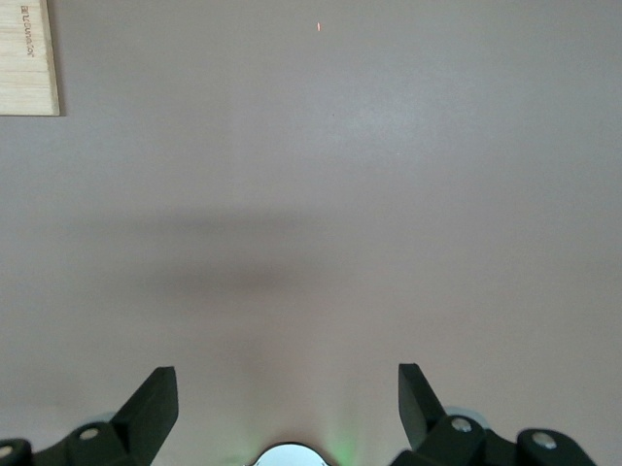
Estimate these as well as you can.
Does the gap between the lens and the spot at x=517, y=212 exceed 40cm? Reply YES or NO.
Answer:
YES
At what distance from the camera does the spot at x=480, y=440 appear?
Answer:
Around 9.8cm.
The spot at x=513, y=141 to the spot at x=25, y=249, how far?
Answer:
Around 84.2cm, point to point.
Judging by depth only, is the spot at x=156, y=417 nearer to the viewer than the spot at x=25, y=249? Reply YES or NO.
Answer:
YES
